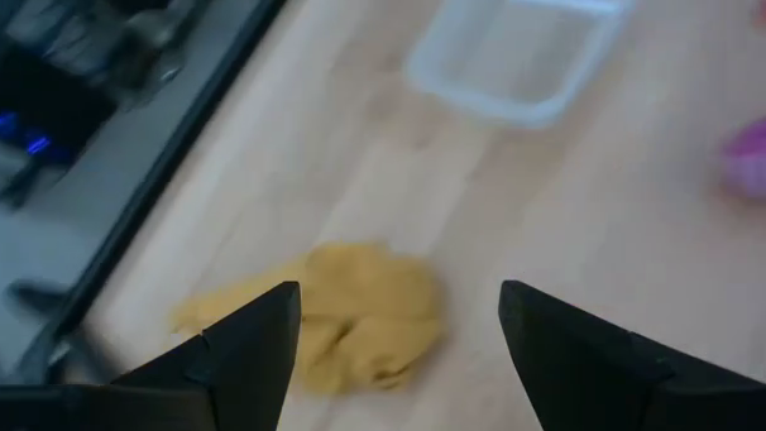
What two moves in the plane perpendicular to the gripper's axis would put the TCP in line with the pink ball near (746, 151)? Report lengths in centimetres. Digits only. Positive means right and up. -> (19.3, 2.2)
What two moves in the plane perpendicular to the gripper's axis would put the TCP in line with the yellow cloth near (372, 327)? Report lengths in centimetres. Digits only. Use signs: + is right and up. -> (-0.7, -8.5)
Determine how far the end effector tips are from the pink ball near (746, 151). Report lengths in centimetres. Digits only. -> 23.0
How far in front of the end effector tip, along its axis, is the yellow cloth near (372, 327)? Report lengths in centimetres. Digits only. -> 11.7
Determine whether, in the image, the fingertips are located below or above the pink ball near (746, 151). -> below
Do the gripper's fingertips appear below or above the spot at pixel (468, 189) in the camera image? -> below
